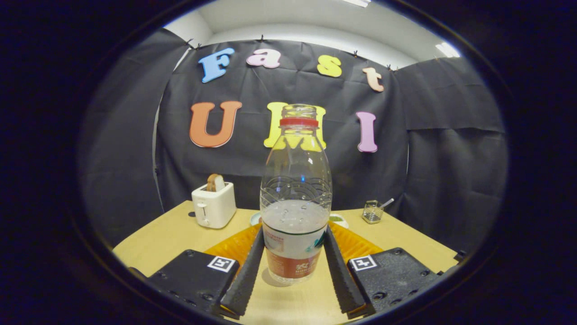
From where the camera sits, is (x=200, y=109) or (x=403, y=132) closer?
(x=200, y=109)

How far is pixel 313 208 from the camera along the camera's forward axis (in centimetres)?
10.2

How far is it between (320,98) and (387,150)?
59.9cm

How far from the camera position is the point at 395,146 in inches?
33.02

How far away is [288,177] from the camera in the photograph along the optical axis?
0.333ft

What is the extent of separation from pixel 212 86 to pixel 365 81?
3.451ft

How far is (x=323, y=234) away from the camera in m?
0.11

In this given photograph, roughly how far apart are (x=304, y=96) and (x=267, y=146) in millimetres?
403

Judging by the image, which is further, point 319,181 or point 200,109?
point 200,109

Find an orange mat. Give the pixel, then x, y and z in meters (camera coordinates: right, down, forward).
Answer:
[232,246], at (-0.049, 0.076, 0.091)

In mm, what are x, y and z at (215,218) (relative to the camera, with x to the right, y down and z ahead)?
(-285, 229, 447)

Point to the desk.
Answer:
(180, 234)

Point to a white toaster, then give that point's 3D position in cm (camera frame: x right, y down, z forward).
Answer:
(213, 205), at (-27.9, 16.8, 44.0)

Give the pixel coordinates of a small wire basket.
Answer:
(373, 211)

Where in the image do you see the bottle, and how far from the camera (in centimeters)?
[295,198], 10.1 centimeters

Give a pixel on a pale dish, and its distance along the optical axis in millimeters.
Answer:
(339, 220), 564 millimeters

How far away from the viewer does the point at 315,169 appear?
0.343ft

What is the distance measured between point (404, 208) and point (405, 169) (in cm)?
34.7

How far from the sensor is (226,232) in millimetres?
450

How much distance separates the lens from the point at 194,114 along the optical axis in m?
0.65

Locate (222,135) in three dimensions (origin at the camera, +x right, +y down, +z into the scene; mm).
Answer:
(-374, -177, 691)

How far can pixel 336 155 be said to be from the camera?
78.7 cm

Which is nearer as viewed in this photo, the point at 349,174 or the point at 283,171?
the point at 283,171
